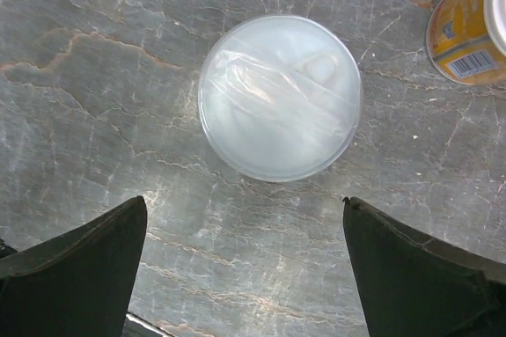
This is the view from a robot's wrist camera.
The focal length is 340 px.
Question: Could you tell me whether the pale-lidded can @ column 280, row 97 would fit into a gap 38 millimetres wide? Yes or no?
Answer: No

Question: How long would a straight line from the pale-lidded can @ column 280, row 97 to the yellow can @ column 481, row 25 be, in millimeters? Leave out the unit.
Answer: 110

